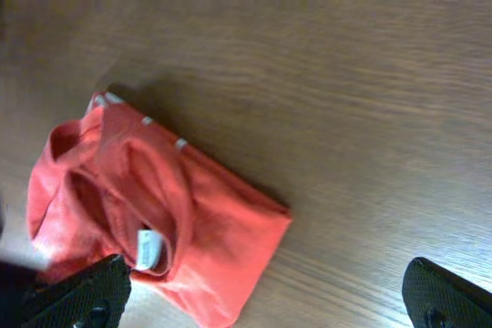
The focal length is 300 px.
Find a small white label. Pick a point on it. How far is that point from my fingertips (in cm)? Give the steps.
Where the fingertips would meet: pixel (265, 271), depth ~ 9.5 cm
Small white label: pixel (148, 237), depth ~ 24.6 cm
Ahead = object depth - fingertip depth = 24.6 - 9.5 = 15.1 cm
Right of the fingertips ~ -9.8 cm
Down from the fingertips ~ 2.7 cm
Straight-line distance = sqrt(ahead**2 + right**2 + down**2) = sqrt(15.1**2 + (-9.8)**2 + 2.7**2) = 18.2 cm
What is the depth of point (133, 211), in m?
0.237
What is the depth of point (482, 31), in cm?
19.1
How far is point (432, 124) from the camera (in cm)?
21.2
